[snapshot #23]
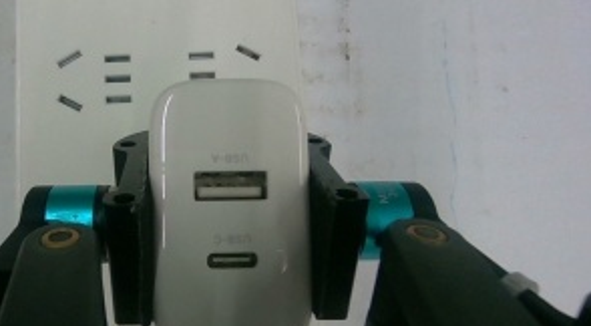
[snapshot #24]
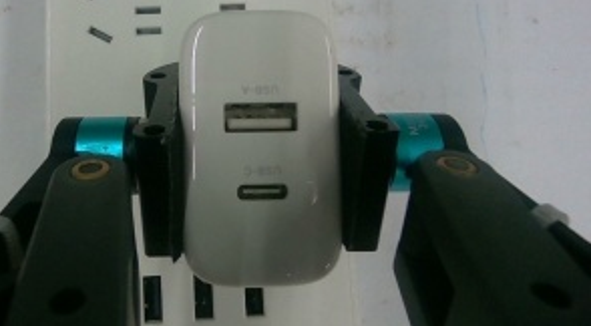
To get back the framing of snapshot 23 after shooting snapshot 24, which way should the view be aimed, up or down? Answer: up
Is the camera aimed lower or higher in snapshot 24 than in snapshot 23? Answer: lower
